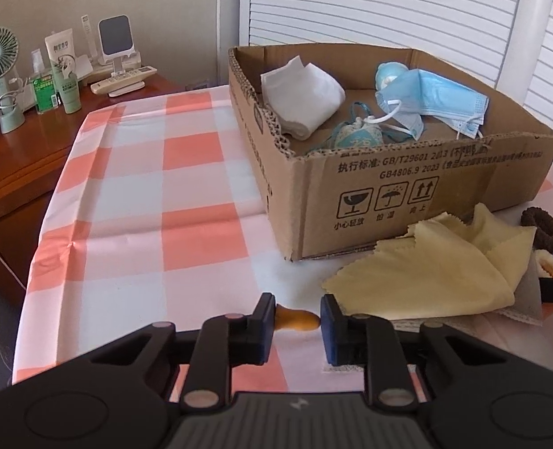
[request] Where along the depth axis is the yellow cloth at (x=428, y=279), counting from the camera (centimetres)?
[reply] 17.2 cm
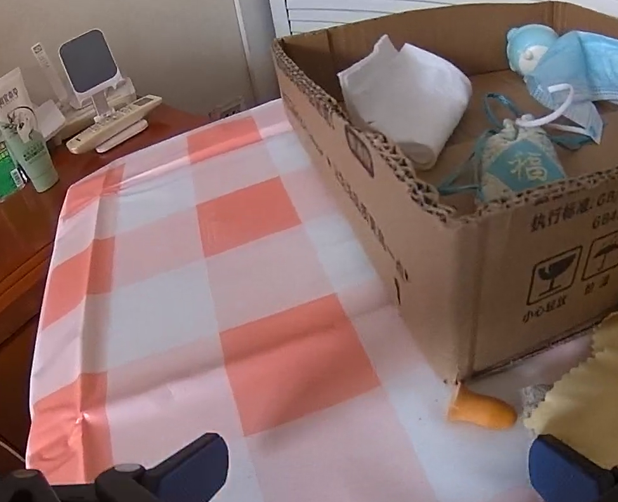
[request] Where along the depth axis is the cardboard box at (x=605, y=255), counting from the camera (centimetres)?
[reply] 13.8 cm
